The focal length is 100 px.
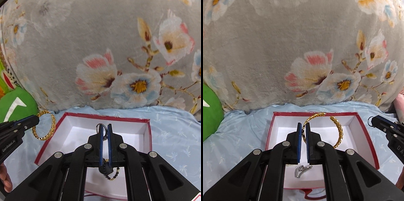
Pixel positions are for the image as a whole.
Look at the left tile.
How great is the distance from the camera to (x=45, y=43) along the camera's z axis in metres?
0.275

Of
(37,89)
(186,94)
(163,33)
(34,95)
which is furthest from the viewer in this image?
(34,95)

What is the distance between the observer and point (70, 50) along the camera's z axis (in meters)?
0.290

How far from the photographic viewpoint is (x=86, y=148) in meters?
0.074

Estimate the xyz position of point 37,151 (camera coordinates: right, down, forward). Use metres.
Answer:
(-0.296, 0.233, 0.329)

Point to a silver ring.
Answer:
[106,130]

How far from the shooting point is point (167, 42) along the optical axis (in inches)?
8.14

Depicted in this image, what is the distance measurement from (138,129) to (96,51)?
302mm

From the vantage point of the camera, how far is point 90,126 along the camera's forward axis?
38.6 cm

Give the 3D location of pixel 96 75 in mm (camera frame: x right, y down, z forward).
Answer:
(-15, -93, 349)

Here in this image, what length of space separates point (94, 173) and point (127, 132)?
0.194m

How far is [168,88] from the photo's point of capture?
0.326 meters

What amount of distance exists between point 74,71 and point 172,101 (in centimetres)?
45.5

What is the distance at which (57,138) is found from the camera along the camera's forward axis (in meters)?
0.326

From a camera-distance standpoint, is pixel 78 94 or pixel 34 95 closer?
pixel 78 94

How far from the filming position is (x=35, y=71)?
1.240 feet

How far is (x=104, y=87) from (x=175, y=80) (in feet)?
0.981

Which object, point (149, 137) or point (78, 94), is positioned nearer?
point (149, 137)
